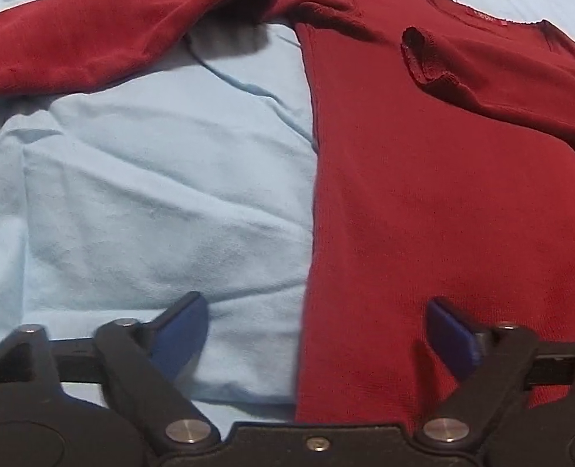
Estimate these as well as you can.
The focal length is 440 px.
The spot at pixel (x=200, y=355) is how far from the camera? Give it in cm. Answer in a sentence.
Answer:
That's 14.1 centimeters.
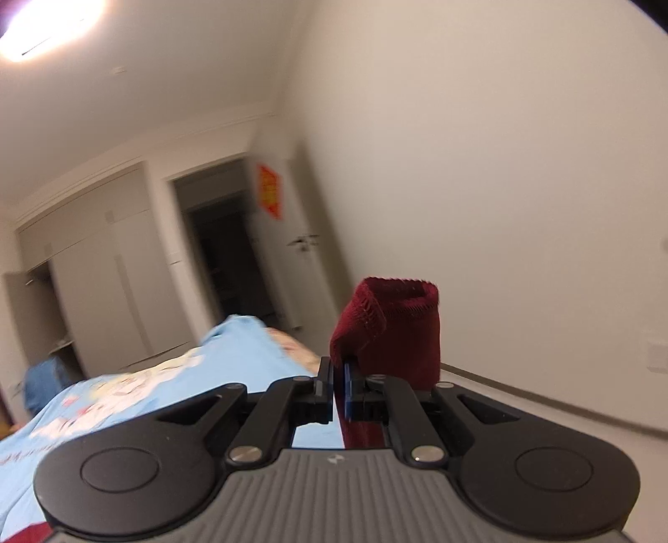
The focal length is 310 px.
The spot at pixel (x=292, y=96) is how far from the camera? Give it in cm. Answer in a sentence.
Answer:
That's 224.9 centimeters.
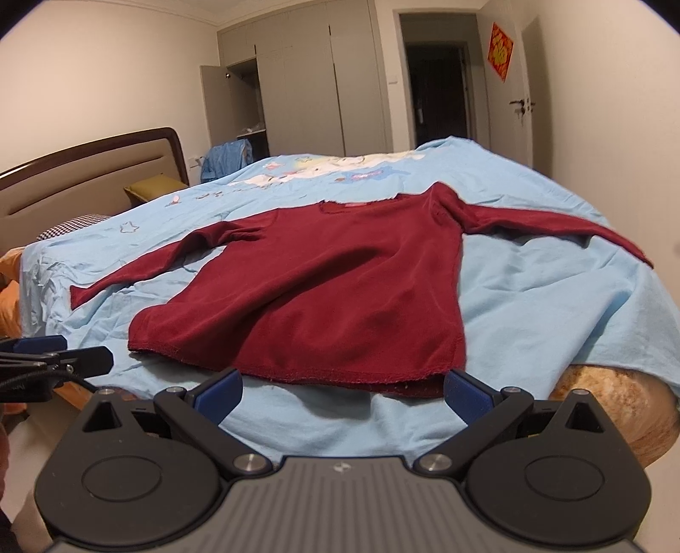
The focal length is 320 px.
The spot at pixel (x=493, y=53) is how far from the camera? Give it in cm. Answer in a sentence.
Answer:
That's 190.0 centimeters.
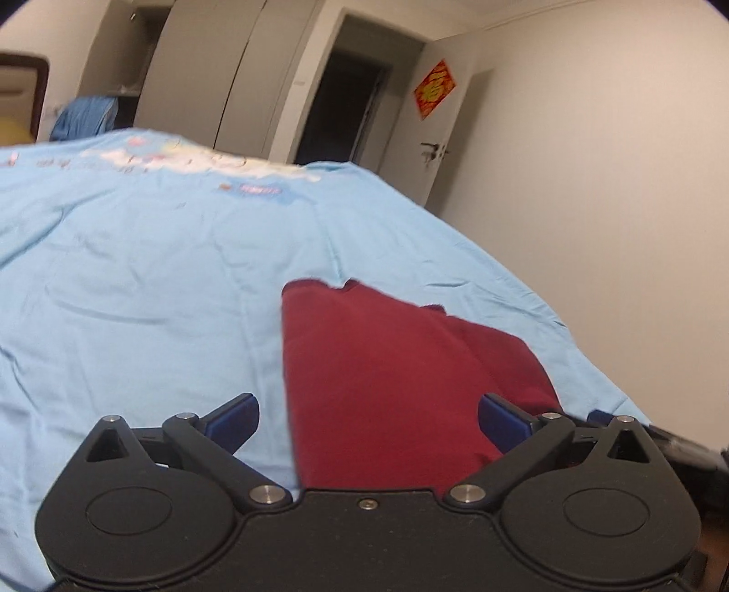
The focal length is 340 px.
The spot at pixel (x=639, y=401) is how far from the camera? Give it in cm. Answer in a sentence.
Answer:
That's 103.8 centimeters.
